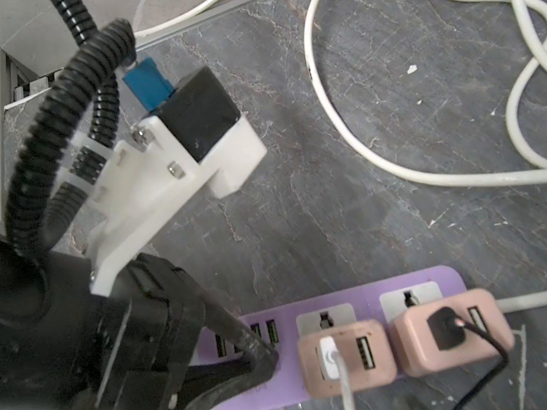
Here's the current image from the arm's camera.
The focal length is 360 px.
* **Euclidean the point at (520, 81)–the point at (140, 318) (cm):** 31.4
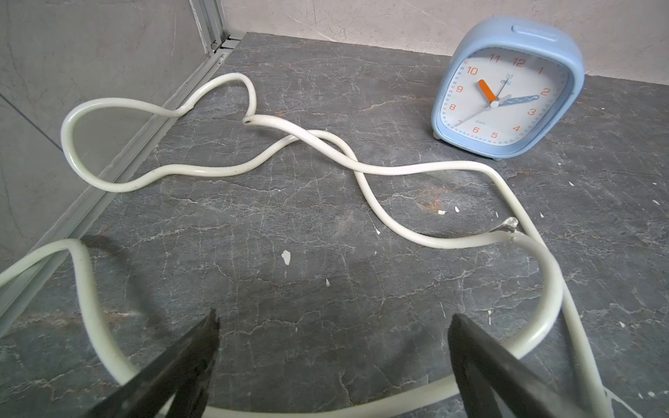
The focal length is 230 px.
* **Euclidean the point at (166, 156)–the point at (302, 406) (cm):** 21.0
